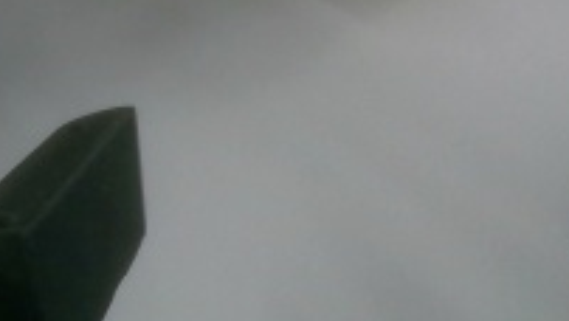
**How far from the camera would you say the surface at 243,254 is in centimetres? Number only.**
22.0

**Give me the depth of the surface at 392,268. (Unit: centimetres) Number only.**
20.7

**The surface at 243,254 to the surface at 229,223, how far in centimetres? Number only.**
1.4

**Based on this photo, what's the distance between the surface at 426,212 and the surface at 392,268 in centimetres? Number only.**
2.6

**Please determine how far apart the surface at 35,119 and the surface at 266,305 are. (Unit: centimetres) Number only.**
14.6

